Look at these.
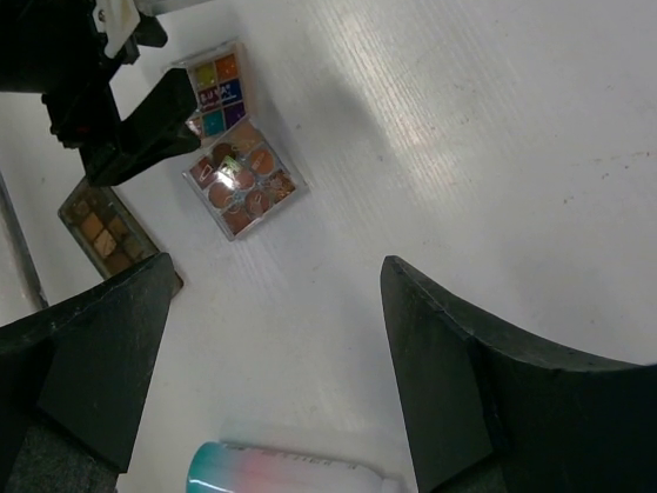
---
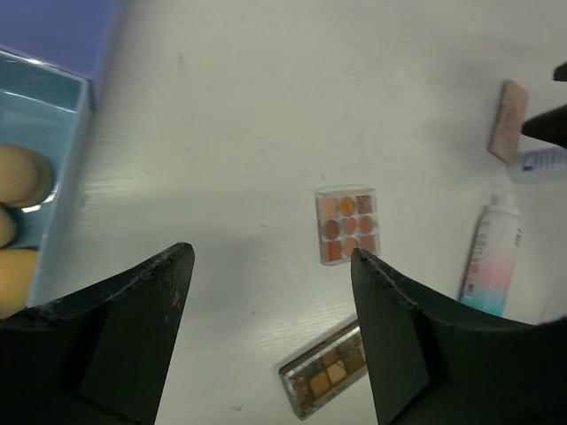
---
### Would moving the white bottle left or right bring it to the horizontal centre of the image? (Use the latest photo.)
Left

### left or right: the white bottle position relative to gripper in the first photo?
Left

